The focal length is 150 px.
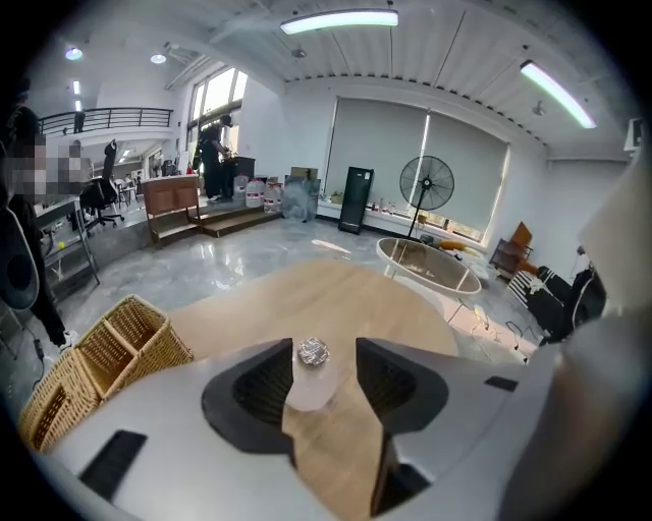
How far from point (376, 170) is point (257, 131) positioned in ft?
9.679

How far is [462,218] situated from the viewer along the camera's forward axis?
2.437 metres

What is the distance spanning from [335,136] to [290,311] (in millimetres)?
3491

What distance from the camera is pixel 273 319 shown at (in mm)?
296

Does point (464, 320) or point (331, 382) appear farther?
point (464, 320)

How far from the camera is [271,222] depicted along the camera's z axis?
255.2cm

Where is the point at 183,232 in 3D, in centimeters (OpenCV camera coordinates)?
(-181.8, -35.7, 155.1)

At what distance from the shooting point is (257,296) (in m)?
0.341

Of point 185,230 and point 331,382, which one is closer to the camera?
point 331,382

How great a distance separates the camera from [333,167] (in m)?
2.886

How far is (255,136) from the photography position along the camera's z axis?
2.931m

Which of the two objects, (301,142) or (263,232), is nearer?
(263,232)

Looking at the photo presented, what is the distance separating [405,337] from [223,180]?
12.652 ft

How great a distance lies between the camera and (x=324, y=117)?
8.050ft

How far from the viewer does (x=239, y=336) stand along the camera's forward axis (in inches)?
9.66

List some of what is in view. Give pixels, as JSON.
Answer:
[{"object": "container", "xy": [311, 356]}, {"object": "basket", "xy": [97, 362]}]

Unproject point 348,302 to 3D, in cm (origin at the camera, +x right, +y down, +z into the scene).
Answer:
(5.9, 10.6, 37.3)
